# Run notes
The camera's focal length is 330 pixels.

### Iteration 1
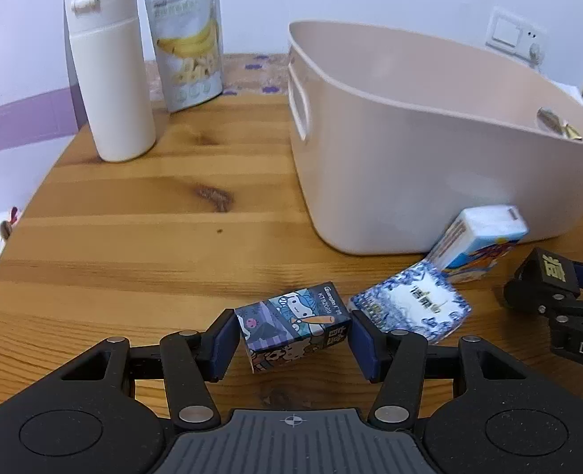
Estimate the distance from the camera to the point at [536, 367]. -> 16.8 cm
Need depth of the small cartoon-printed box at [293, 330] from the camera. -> 13.5 cm
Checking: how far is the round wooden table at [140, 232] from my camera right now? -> 23.1 cm

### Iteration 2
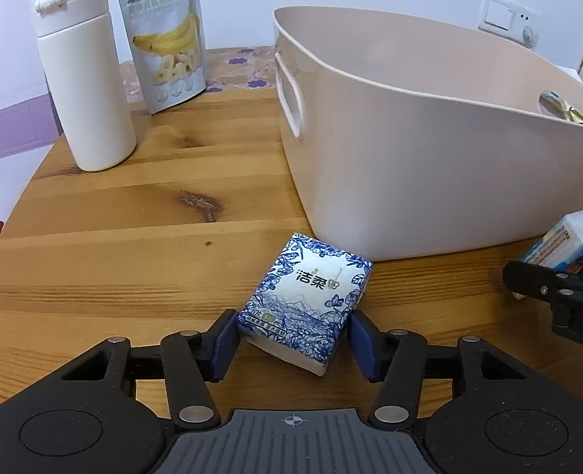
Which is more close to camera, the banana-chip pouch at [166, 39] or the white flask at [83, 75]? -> the white flask
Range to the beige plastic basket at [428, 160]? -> 12.7 cm
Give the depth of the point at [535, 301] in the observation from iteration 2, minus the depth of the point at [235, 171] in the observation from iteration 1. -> -9.9 cm
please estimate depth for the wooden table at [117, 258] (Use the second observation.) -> 19.9 cm
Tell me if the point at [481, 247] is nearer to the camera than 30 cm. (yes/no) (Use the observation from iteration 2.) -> yes
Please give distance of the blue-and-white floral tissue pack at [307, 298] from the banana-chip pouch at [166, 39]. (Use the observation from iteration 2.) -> 31.3 cm
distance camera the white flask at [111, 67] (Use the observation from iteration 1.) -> 21.9 cm
